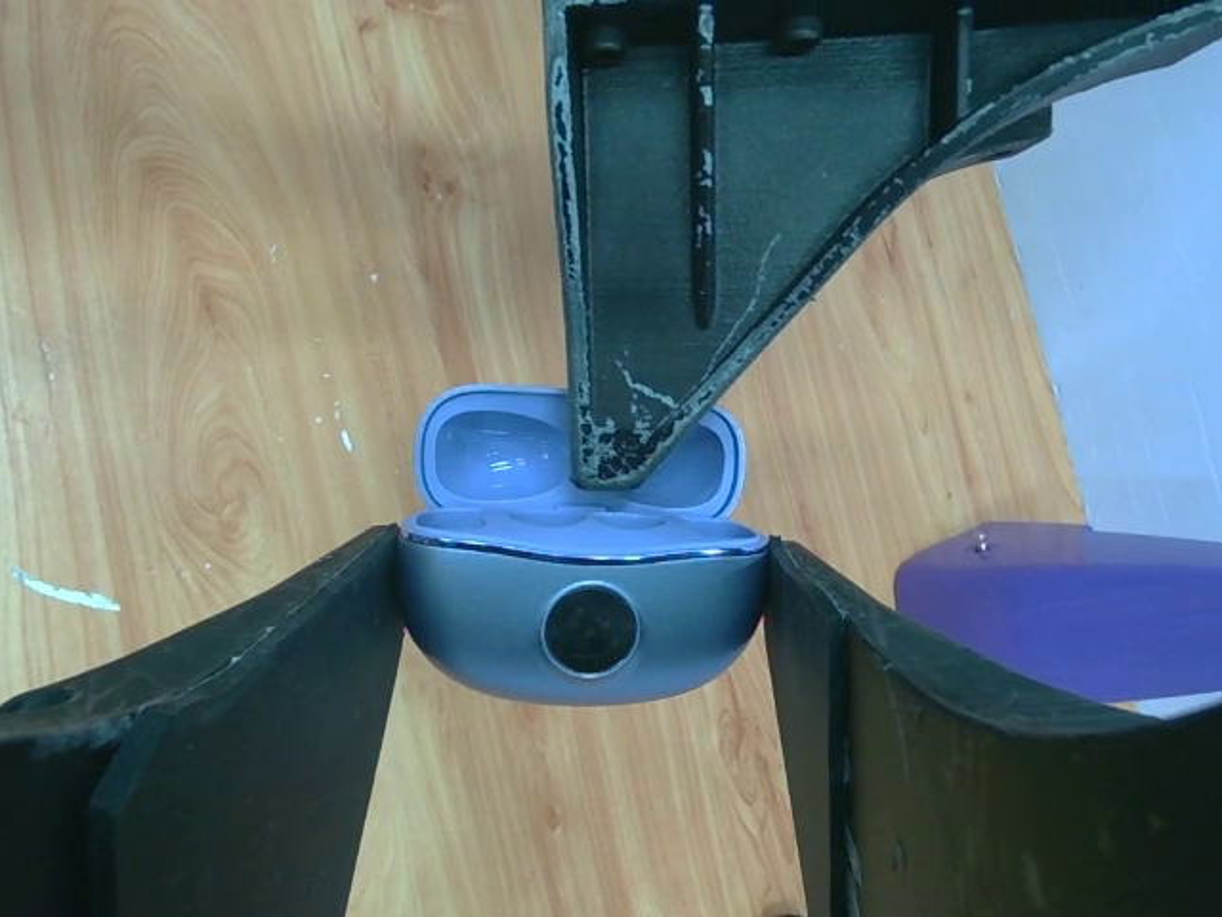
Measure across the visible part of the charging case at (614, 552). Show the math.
Actual size ≈ 5.9 cm
Opposite edges: (401, 531), (763, 567)
Size in pixels = √((763 - 401)² + (567 - 531)²) = 364 px
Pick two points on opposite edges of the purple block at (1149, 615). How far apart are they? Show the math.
Actual size ≈ 7.6 cm
Opposite edges: (1139, 697), (1159, 538)
Size in pixels = √((1159 - 1139)² + (697 - 538)²) = 160 px
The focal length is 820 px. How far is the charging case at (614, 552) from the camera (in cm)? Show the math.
Depth = focal length · actual size / size in pixels = 820 · 5.9 / 364 = 13.3 cm
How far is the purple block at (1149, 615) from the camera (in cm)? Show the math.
Depth = focal length · actual size / size in pixels = 820 · 7.6 / 160 = 39.0 cm
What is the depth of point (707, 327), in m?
0.137
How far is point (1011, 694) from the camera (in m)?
0.075
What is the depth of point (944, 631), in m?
0.444
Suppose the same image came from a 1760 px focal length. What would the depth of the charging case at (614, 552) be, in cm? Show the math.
Depth = focal length · actual size / size in pixels = 1760 · 5.9 / 364 = 28.5 cm
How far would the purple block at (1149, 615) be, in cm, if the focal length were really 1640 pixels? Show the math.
Depth = focal length · actual size / size in pixels = 1640 · 7.6 / 160 = 77.9 cm
